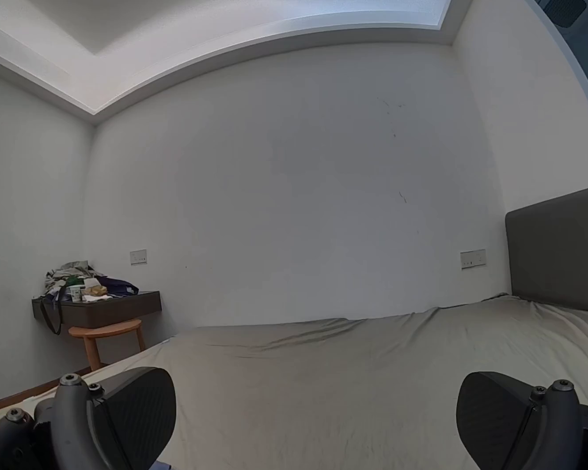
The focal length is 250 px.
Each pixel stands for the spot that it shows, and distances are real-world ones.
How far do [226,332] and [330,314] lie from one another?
0.580 metres

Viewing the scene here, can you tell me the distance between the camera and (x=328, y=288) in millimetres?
1343

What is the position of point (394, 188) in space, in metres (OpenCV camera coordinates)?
(0.560, -0.269, 1.321)

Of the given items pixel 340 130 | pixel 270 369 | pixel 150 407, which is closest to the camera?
pixel 150 407

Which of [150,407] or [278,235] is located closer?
[150,407]

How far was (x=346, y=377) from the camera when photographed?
644mm

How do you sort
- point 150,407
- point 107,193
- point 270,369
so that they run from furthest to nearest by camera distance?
point 107,193, point 270,369, point 150,407

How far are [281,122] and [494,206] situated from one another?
1416 mm

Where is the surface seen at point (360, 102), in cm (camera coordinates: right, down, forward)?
(39.9, -84.2, 140.4)

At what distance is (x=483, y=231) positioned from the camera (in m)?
1.190

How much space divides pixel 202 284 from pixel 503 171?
198.5 centimetres

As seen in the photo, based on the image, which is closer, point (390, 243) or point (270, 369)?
point (270, 369)

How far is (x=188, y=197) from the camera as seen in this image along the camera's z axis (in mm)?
1564

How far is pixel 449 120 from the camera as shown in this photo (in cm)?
128.1

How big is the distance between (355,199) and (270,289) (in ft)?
2.299

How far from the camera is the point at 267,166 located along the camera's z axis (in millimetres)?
1476

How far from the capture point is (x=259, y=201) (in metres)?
1.464

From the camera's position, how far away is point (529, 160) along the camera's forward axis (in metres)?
0.876

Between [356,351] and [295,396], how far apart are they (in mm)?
352

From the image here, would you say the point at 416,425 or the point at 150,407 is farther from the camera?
the point at 416,425

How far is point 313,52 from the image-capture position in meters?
1.506

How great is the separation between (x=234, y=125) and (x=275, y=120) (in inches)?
11.19

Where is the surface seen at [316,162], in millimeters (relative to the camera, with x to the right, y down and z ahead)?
(123, -425, 1422)
